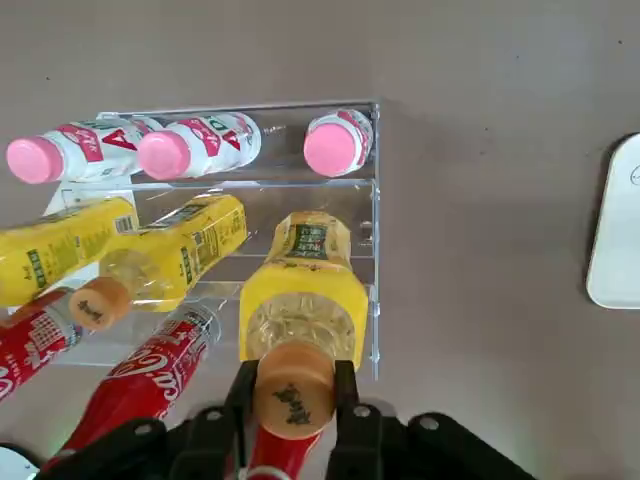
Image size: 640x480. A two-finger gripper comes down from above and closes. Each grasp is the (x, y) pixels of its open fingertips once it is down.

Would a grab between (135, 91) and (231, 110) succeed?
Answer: No

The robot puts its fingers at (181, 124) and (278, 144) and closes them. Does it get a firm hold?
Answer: No

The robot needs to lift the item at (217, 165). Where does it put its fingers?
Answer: [[175, 111], [194, 187]]

